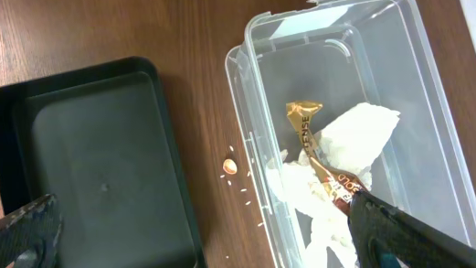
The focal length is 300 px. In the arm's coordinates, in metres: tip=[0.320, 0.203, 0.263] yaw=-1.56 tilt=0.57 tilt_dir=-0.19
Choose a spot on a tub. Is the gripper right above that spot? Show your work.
Tub: pixel (427, 112)
Going straight down, the gripper lands at: (179, 155)
Error right in the image ≈ 0.268 m
Error up in the image ≈ 0.049 m
Image right, in the arm's axes = (cos(yaw), sin(yaw)) = (cos(-1.56), sin(-1.56)) = (0.011, -1.000)
Image up, in the arm's axes = (-sin(yaw), cos(yaw)) = (1.000, 0.011)
Move = error right × image right + error up × image up = 0.268 × (0.011, -1.000) + 0.049 × (1.000, 0.011) = (0.052, -0.267) m
New position = tip + move = (0.320, 0.203) + (0.052, -0.267) = (0.372, -0.064) m
Distance to move = √(0.052² + (-0.267)²) = 0.272 m
Lined up (within 0.02 m)? 0.272 ≥ 0.02, so no
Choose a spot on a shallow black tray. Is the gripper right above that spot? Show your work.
Shallow black tray: pixel (98, 167)
Going straight down, the gripper lands at: (179, 155)
Error right in the image ≈ -0.095 m
Error up in the image ≈ -0.015 m
Image right, in the arm's axes = (cos(yaw), sin(yaw)) = (cos(-1.56), sin(-1.56)) = (0.011, -1.000)
Image up, in the arm's axes = (-sin(yaw), cos(yaw)) = (1.000, 0.011)
Move = error right × image right + error up × image up = -0.095 × (0.011, -1.000) + (-0.015) × (1.000, 0.011) = (-0.016, 0.095) m
New position = tip + move = (0.320, 0.203) + (-0.016, 0.095) = (0.304, 0.298) m
Distance to move = √((-0.016)² + 0.095²) = 0.096 m
Lined up (within 0.02 m)? 0.096 ≥ 0.02, so no
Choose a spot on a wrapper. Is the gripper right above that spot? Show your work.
Wrapper: pixel (310, 135)
Going straight down, the gripper lands at: (179, 155)
Error right in the image ≈ 0.161 m
Error up in the image ≈ 0.024 m
Image right, in the arm's axes = (cos(yaw), sin(yaw)) = (cos(-1.56), sin(-1.56)) = (0.011, -1.000)
Image up, in the arm's axes = (-sin(yaw), cos(yaw)) = (1.000, 0.011)
Move = error right × image right + error up × image up = 0.161 × (0.011, -1.000) + 0.024 × (1.000, 0.011) = (0.026, -0.161) m
New position = tip + move = (0.320, 0.203) + (0.026, -0.161) = (0.346, 0.042) m
Distance to move = √(0.026² + (-0.161)²) = 0.163 m
Lined up (within 0.02 m)? 0.163 ≥ 0.02, so no
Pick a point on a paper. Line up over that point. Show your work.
Paper: pixel (364, 135)
Going straight down, the gripper lands at: (179, 155)
Error right in the image ≈ 0.225 m
Error up in the image ≈ 0.025 m
Image right, in the arm's axes = (cos(yaw), sin(yaw)) = (cos(-1.56), sin(-1.56)) = (0.011, -1.000)
Image up, in the arm's axes = (-sin(yaw), cos(yaw)) = (1.000, 0.011)
Move = error right × image right + error up × image up = 0.225 × (0.011, -1.000) + 0.025 × (1.000, 0.011) = (0.027, -0.225) m
New position = tip + move = (0.320, 0.203) + (0.027, -0.225) = (0.347, -0.022) m
Distance to move = √(0.027² + (-0.225)²) = 0.227 m
Already lined up (within 0.02 m)? 0.227 ≥ 0.02, so no
